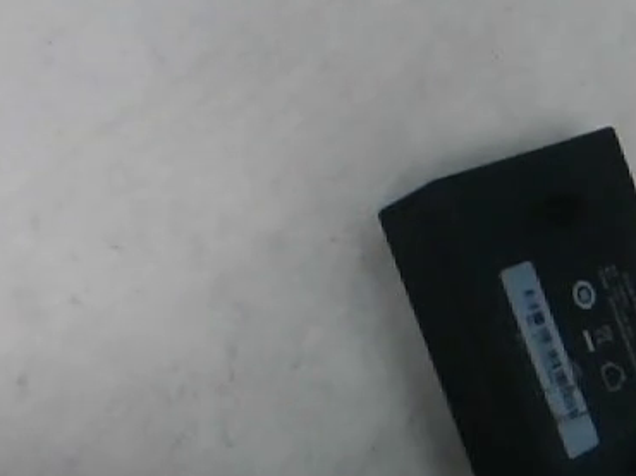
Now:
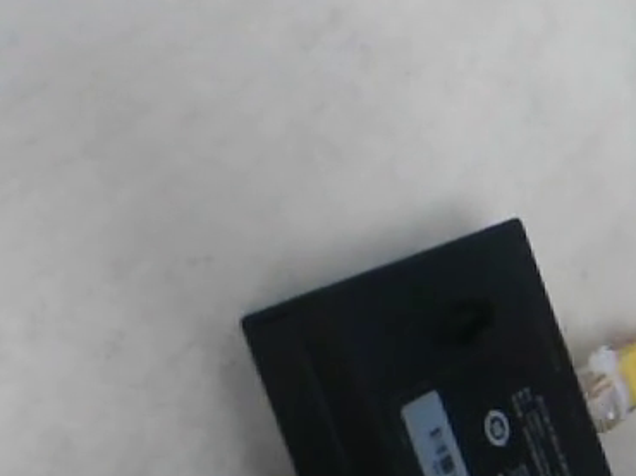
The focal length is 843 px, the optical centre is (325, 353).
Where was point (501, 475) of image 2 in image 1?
[586, 331]
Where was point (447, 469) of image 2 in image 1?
[539, 322]
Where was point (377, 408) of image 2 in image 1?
[478, 278]
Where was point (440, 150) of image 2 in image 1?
[540, 72]
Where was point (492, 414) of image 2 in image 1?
[580, 284]
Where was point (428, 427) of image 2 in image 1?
[523, 287]
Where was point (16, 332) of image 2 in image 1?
[210, 231]
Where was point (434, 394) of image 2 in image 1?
[528, 263]
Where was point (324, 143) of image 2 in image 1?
[436, 74]
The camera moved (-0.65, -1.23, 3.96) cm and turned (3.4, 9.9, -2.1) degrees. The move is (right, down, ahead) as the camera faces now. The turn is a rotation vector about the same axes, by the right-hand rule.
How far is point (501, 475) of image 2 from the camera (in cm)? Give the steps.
In image 1: (586, 331)
Lens distortion: small
Corrected for the turn = (586, 331) rotated by (-3.4, -9.9, 2.1) degrees = (433, 388)
Disparity in y = 388 - 475 = -87 px
Pixels from centre = 388 - 353 = 35 px
Depth = (focal length · move down - pixels from centre · move ahead) / disparity = (843 · (-1.23) - 35 · 3.96) / (-87) = (-1036.89 - 138.6) / (-87) = -1175.49 / (-87) = 13.5 cm
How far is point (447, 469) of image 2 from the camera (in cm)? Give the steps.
In image 1: (539, 322)
Lens distortion: small
Corrected for the turn = (539, 322) rotated by (-3.4, -9.9, 2.1) degrees = (389, 377)
Disparity in y = 377 - 469 = -92 px
Pixels from centre = 377 - 353 = 24 px
Depth = (focal length · move down - pixels from centre · move ahead) / disparity = (843 · (-1.23) - 24 · 3.96) / (-92) = (-1036.89 - 95.04) / (-92) = -1131.93 / (-92) = 12.3 cm
